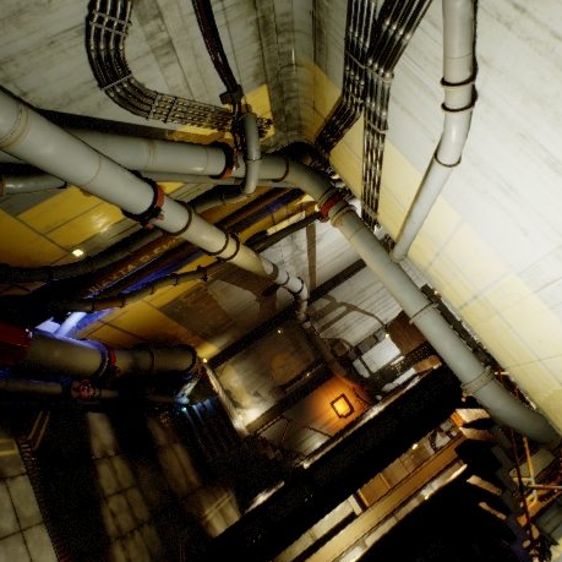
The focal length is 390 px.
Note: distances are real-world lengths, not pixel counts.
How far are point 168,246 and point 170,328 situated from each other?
5.28 m

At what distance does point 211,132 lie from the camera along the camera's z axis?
681cm

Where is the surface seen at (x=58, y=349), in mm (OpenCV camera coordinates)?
(-4204, 1266, 7857)

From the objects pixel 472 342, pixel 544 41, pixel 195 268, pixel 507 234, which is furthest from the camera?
pixel 195 268

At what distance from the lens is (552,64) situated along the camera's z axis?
283 cm

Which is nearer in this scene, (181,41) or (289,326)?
(181,41)

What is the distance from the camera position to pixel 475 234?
16.4 ft

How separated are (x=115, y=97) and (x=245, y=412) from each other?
611 inches

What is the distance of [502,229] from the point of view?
449cm

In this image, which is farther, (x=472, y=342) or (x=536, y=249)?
(x=472, y=342)

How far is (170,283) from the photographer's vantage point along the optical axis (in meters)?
9.77

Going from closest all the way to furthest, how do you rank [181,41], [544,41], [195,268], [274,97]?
[544,41]
[181,41]
[274,97]
[195,268]

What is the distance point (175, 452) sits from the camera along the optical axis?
40.9 ft

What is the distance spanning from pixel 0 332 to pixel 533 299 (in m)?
7.66

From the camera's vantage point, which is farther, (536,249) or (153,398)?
(153,398)

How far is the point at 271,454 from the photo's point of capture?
15.8 m

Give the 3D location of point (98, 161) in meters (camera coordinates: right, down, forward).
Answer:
(-2.13, -1.43, 4.67)

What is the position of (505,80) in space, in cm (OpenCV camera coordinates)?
(202, -181, 328)

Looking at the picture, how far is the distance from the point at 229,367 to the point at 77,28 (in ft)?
53.0

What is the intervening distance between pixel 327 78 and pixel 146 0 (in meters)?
2.82

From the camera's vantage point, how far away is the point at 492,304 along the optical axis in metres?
5.64

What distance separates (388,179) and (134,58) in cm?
404

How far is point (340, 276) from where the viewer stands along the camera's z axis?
19.6 metres
